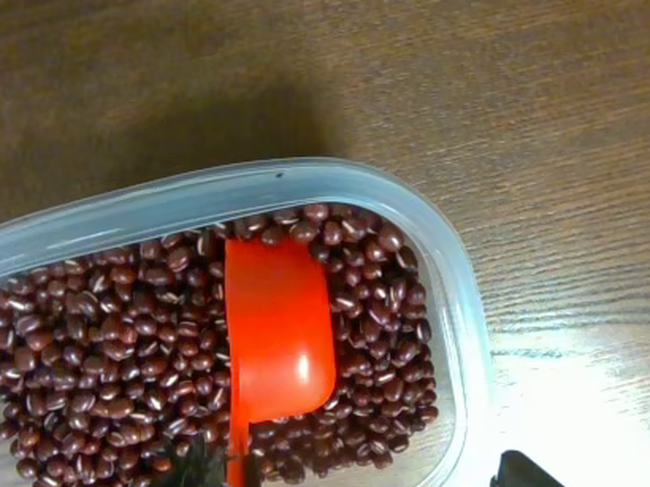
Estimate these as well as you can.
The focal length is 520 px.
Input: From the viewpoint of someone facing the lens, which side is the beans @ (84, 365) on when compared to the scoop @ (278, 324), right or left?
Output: right
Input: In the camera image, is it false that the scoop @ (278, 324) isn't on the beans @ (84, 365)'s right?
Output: yes
